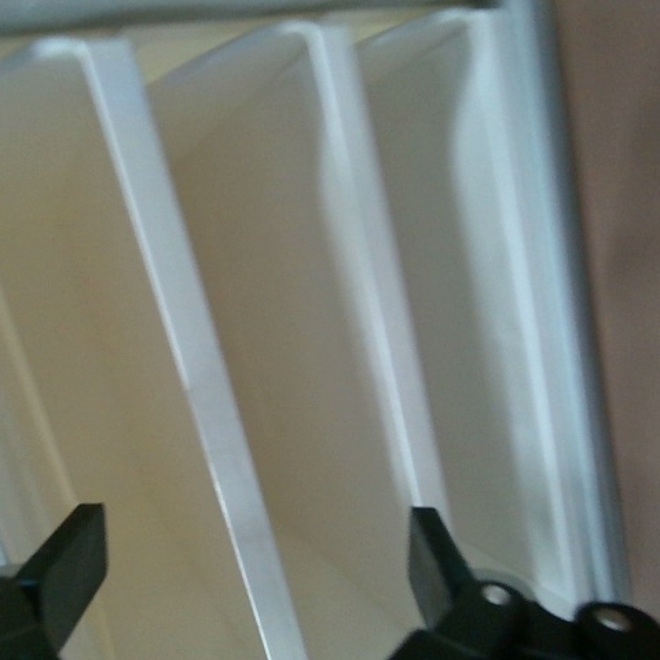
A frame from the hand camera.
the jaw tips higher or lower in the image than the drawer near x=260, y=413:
lower
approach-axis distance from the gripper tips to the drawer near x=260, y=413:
14.4 cm
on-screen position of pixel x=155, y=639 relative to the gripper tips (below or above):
below
